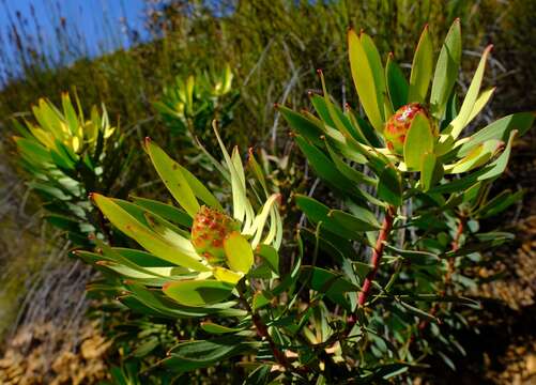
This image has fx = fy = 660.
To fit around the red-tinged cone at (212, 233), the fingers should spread 22 mm.
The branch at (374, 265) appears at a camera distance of 351 mm.
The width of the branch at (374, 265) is 5 mm.
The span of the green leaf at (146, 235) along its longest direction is 58 mm.
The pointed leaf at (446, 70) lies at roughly 320 mm from the camera.
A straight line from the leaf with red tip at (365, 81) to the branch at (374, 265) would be 100 mm long.
